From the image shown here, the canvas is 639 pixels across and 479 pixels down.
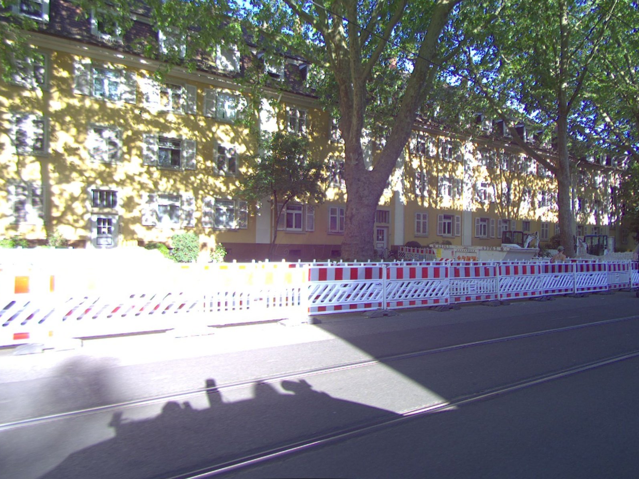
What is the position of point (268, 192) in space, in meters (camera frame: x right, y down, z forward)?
(-3.07, -2.72, 23.54)

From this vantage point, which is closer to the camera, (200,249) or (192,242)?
(192,242)

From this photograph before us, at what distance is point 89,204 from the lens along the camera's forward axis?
18.6m

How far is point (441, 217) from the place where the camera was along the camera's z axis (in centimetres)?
3163

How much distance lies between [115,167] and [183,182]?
333 cm

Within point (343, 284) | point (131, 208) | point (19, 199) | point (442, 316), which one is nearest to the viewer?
point (442, 316)

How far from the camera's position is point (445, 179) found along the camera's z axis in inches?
1258

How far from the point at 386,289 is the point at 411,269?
5.37 feet

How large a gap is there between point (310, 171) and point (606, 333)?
16.3m

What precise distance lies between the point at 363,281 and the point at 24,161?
16.5 meters

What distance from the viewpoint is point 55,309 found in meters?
6.90

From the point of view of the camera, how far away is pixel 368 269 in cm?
874

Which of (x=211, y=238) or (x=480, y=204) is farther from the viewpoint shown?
(x=480, y=204)

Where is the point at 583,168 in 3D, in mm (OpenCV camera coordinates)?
(29003, -7542, 43983)

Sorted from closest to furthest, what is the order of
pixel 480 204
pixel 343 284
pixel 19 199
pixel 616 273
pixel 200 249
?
pixel 343 284
pixel 616 273
pixel 19 199
pixel 200 249
pixel 480 204

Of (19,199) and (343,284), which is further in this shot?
(19,199)

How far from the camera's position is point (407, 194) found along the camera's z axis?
29.6 m

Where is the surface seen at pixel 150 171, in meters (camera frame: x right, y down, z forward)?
(-8.71, -3.34, 20.05)

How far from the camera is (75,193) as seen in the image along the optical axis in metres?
18.3

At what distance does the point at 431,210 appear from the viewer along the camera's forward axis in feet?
101

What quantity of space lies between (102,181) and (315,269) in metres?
15.5

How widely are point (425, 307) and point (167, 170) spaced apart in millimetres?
16137

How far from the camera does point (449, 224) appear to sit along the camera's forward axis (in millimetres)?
32227
